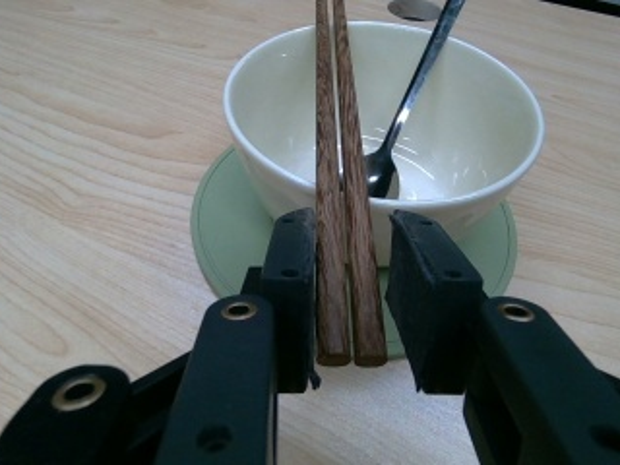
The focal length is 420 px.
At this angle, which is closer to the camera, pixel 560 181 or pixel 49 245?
pixel 49 245

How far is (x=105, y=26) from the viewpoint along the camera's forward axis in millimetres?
341

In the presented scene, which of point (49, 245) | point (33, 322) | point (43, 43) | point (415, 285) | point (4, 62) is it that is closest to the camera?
point (415, 285)

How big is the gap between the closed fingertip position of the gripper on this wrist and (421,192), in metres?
0.110

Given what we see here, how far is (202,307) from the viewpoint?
7.08 inches

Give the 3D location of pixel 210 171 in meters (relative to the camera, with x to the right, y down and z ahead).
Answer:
(-0.053, -0.033, 0.227)

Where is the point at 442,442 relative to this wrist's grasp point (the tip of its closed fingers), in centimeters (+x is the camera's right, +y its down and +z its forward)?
(3.6, 6.8, 3.5)

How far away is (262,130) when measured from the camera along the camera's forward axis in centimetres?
19.0

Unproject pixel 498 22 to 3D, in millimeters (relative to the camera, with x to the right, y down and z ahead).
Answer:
(167, -186, 366)

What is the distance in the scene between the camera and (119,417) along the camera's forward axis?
5.5cm

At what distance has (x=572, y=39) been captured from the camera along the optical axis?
34.8 cm

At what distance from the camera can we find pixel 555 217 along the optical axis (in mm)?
217

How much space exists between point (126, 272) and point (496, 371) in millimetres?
168

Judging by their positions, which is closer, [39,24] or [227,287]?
[227,287]

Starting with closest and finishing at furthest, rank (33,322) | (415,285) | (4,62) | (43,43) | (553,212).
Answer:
1. (415,285)
2. (33,322)
3. (553,212)
4. (4,62)
5. (43,43)

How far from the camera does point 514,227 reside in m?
0.205

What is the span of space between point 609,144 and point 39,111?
1.175 ft

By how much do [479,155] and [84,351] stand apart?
18.5 centimetres

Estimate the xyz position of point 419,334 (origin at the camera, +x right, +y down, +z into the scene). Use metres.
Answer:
(0.021, 0.019, 0.079)

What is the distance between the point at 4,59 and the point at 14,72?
0.075 ft

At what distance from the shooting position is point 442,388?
0.079 m

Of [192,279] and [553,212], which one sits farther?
[553,212]

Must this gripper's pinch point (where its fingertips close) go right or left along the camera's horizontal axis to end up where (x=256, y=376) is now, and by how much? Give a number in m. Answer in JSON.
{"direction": "left", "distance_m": 0.018}

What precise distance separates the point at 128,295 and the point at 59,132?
0.433ft

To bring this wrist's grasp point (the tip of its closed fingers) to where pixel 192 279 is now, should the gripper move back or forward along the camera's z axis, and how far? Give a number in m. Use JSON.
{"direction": "forward", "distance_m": 0.076}

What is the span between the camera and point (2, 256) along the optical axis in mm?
194

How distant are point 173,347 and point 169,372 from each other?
10.7 cm
